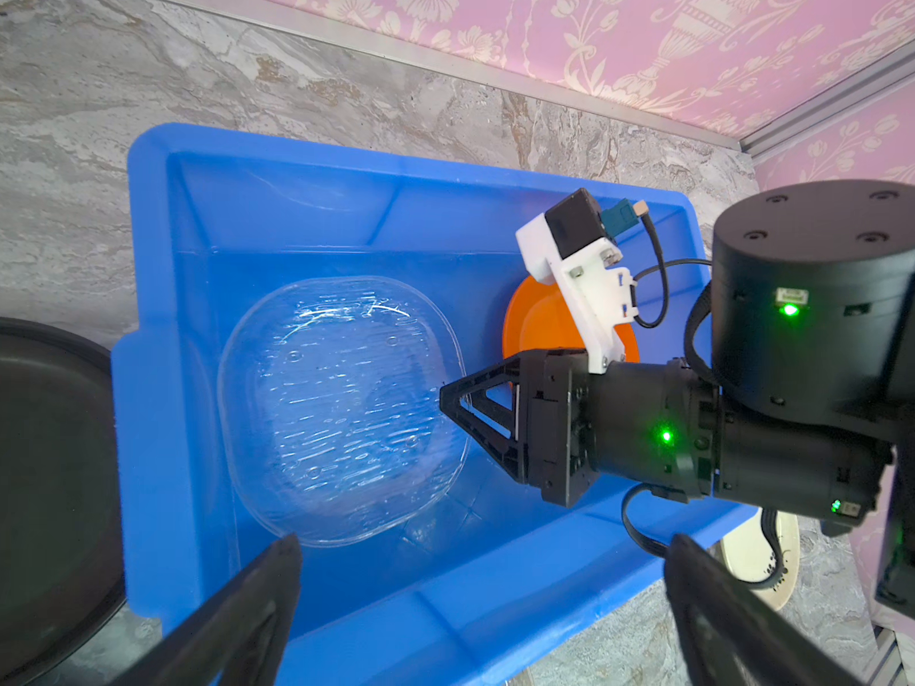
Q1. Figure out the distance from the fingertips to the black plate at [31, 570].
A. 10 cm B. 7 cm C. 15 cm D. 22 cm
A1. D

Q2. Give the straight-line distance between the orange plate at [526, 332] and the tool tip.
A. 12 cm B. 23 cm C. 7 cm D. 43 cm
A2. B

Q3. What's the approach-axis offset to the blue plastic bin at [450, 598] from the fingertips?
A. 8 cm B. 48 cm C. 14 cm D. 26 cm
A3. A

